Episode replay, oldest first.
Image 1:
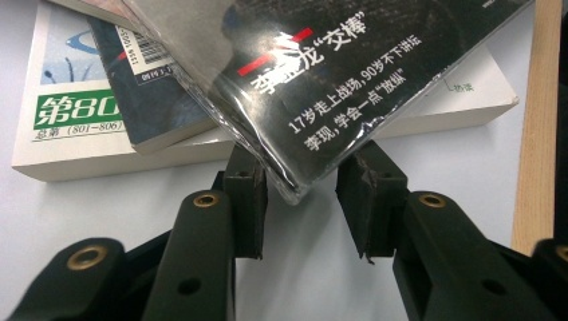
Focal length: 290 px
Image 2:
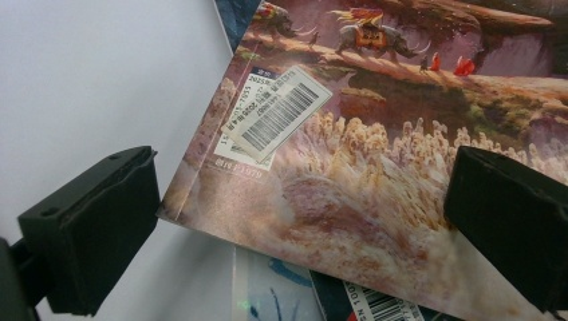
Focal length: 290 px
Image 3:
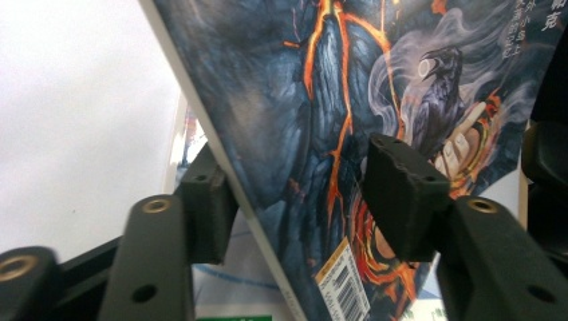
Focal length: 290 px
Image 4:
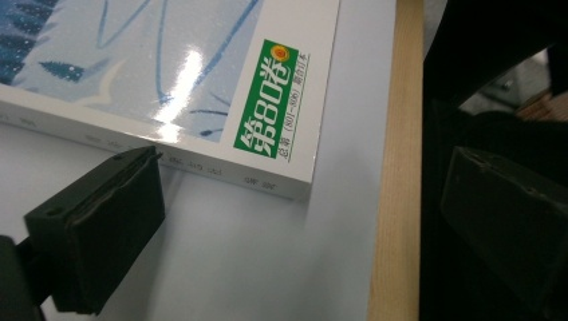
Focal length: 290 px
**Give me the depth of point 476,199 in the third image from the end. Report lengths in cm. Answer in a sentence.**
Relative to the camera, point 476,199 in the third image from the end sits at a depth of 8cm.

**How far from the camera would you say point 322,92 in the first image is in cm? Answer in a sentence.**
From the lens, point 322,92 in the first image is about 8cm away.

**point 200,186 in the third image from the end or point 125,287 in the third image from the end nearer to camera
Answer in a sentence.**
Looking at point 200,186 in the third image from the end and point 125,287 in the third image from the end, what sits nearer the lens is point 200,186 in the third image from the end.

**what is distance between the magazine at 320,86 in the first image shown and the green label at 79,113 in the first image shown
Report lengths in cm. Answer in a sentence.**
In the real scene, the magazine at 320,86 in the first image shown and the green label at 79,113 in the first image shown are separated by 9cm, point to point.

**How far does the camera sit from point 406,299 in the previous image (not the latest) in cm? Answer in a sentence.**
The distance from the camera to point 406,299 in the previous image (not the latest) is 14cm.

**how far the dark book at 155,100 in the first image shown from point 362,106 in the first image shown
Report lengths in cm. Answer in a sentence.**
The distance of the dark book at 155,100 in the first image shown from point 362,106 in the first image shown is about 7cm.

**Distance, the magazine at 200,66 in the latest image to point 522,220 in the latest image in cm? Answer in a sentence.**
Taking depth into account, the magazine at 200,66 in the latest image and point 522,220 in the latest image are 10cm apart.

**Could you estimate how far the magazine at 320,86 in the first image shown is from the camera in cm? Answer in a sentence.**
The picture puts the magazine at 320,86 in the first image shown at a depth of 8cm.

